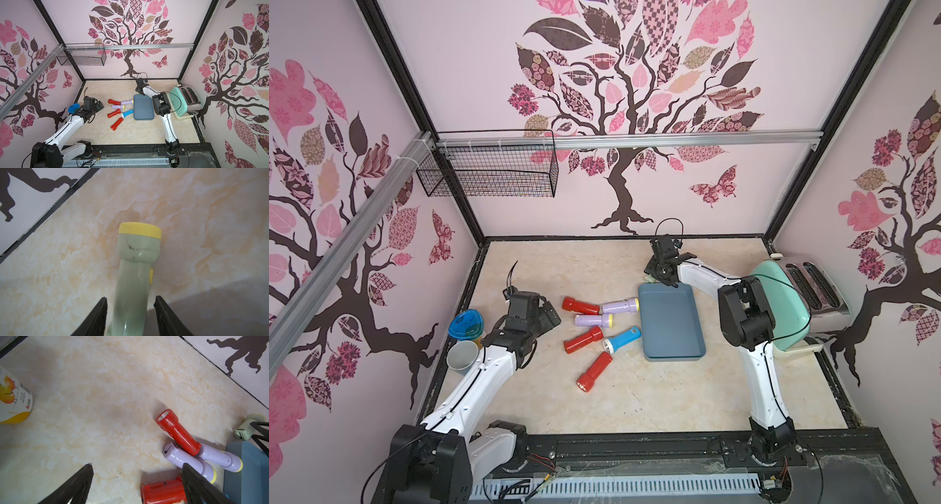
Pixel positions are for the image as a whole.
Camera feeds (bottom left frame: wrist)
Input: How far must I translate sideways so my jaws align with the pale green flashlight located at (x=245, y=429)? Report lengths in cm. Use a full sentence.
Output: The arm's lateral step to align the jaws with the pale green flashlight located at (x=245, y=429) is 35.6 cm to the right.
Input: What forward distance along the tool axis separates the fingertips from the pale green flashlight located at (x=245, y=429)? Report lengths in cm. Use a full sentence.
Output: In the pointing direction, the distance still to close between the jaws and the pale green flashlight located at (x=245, y=429) is 19.0 cm.
